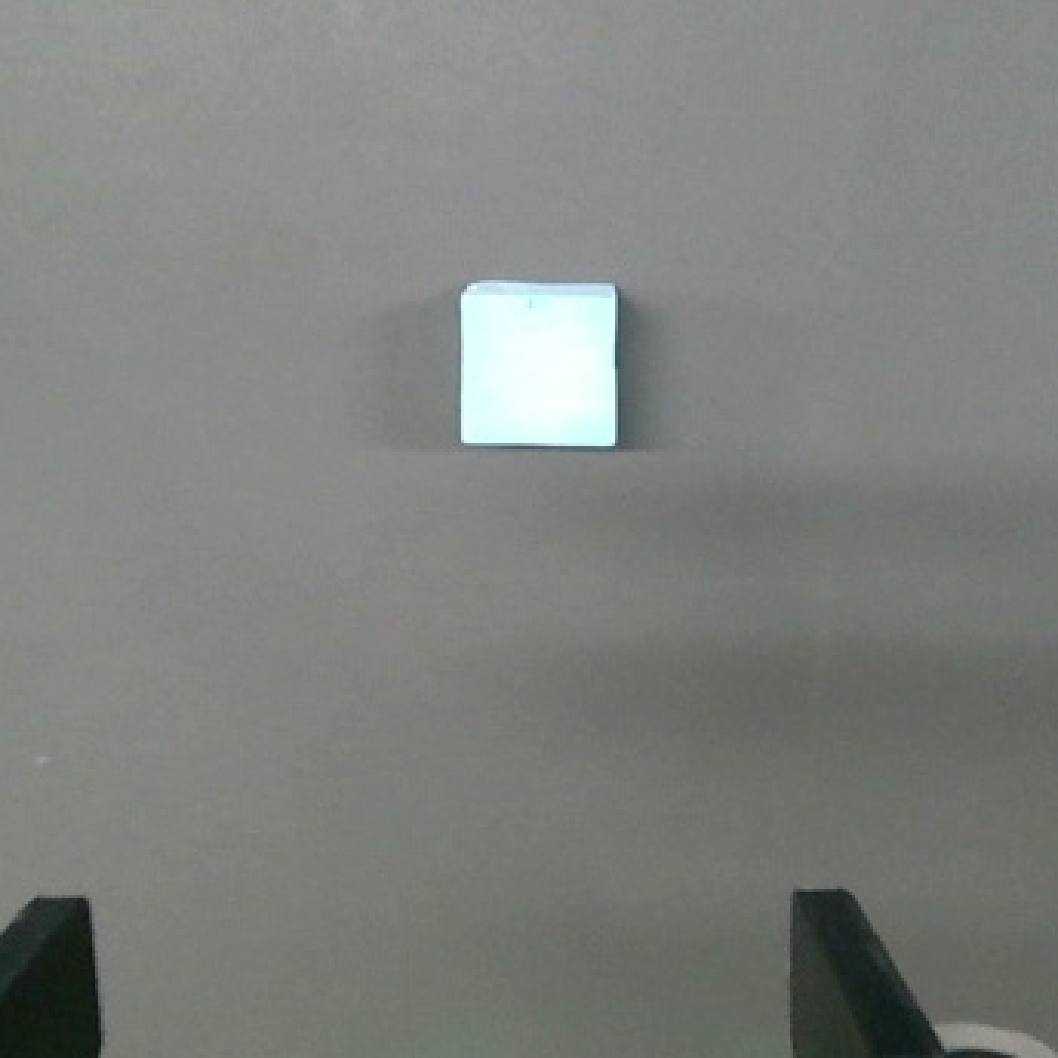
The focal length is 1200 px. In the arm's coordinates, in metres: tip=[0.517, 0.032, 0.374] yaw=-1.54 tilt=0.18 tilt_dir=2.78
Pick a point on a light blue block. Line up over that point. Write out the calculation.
Light blue block: pixel (536, 339)
Going straight down, the gripper lands at: (557, 446)
Offset right in the picture ≈ -0.006 m
Offset up in the picture ≈ 0.052 m
Picture right, in the arm's axes = (cos(yaw), sin(yaw)) = (cos(-1.54), sin(-1.54)) = (0.031, -1.000)
Picture up, in the arm's axes = (-sin(yaw), cos(yaw)) = (1.000, 0.031)
Move = offset right · picture right + offset up · picture up = -0.006 · (0.031, -1.000) + 0.052 · (1.000, 0.031) = (0.052, 0.008) m
Goal = tip + move = (0.517, 0.032) + (0.052, 0.008) = (0.569, 0.040) m
Distance to move = √(0.052² + 0.008²) = 0.053 m
Lined up before the move (within 0.02 m)? 0.053 ≥ 0.02, so no
